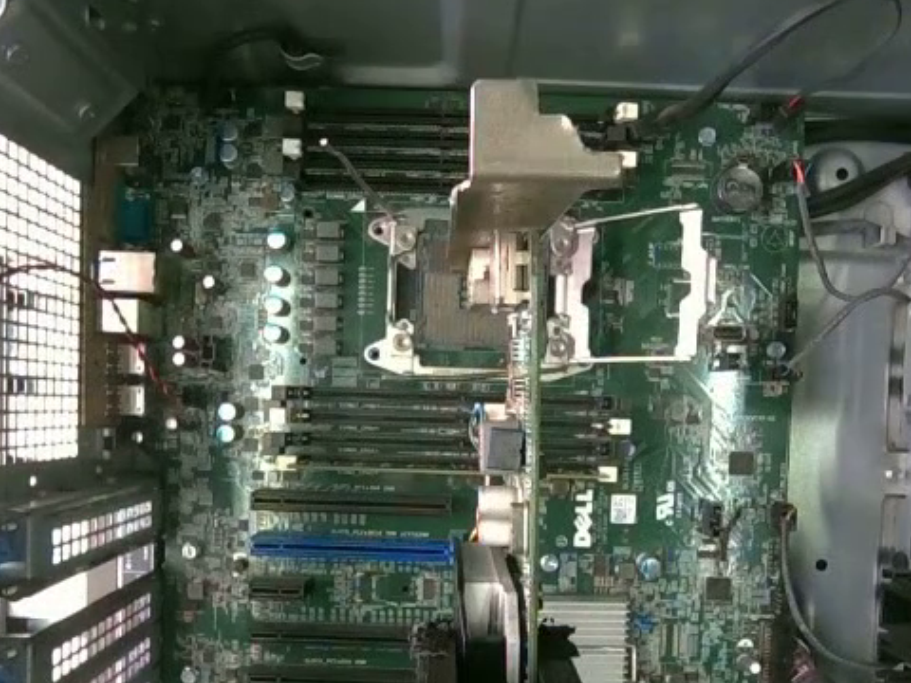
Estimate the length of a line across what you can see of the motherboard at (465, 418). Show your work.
True size ≈ 28.8 cm
Endpoints: (150, 416), (788, 422)
Apparent size = √((788 − 150)² + (422 − 416)²) = 638 px
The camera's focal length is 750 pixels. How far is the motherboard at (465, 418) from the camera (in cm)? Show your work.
Distance from the camera = focal length × true size / apparent size = 750 × 28.8 / 638 = 33.9 cm
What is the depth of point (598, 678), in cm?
33.7
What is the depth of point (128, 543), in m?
0.305
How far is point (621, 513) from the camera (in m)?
0.337
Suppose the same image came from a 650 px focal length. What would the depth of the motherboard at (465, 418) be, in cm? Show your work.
Distance from the camera = focal length × true size / apparent size = 650 × 28.8 / 638 = 29.3 cm
